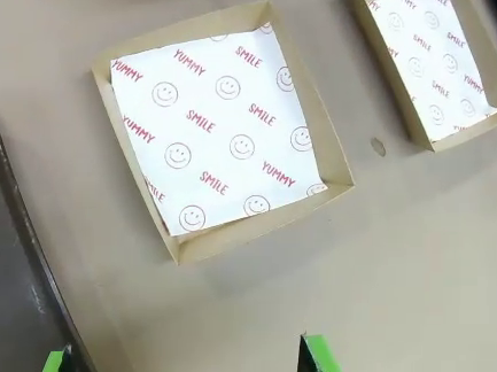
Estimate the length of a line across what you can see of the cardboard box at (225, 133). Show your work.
Actual size ~ 15.1 cm
Endpoints: (179, 22), (267, 232)
Size in the image = sqrt((267 - 179)**2 + (232 - 22)**2) = 228 px
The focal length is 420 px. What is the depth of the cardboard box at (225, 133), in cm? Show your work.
Depth = focal length * actual size / size in the image = 420 * 15.1 / 228 = 27.8 cm
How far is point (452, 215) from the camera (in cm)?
31.3
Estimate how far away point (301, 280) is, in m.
0.293
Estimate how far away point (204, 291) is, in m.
0.284
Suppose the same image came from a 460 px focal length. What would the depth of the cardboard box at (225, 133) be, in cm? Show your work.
Depth = focal length * actual size / size in the image = 460 * 15.1 / 228 = 30.5 cm
